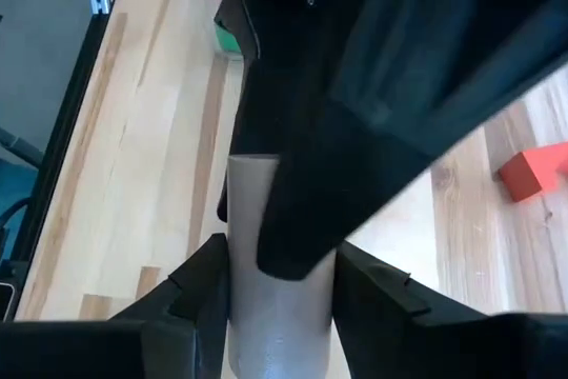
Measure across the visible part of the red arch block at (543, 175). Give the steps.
Physical span ≈ 3.1 cm
Edge pixels: (535, 148), (548, 191)
Span in the image = √((548 - 535)² + (191 - 148)²) = 45 px
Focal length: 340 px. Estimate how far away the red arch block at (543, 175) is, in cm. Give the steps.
Depth = focal length × physical span / span in the image = 340 × 3.1 / 45 = 23.4 cm
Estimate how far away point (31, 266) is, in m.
0.283
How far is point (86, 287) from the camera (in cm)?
27.0
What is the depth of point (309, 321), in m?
0.084
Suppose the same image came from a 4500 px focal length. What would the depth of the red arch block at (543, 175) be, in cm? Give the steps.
Depth = focal length × physical span / span in the image = 4500 × 3.1 / 45 = 310.0 cm
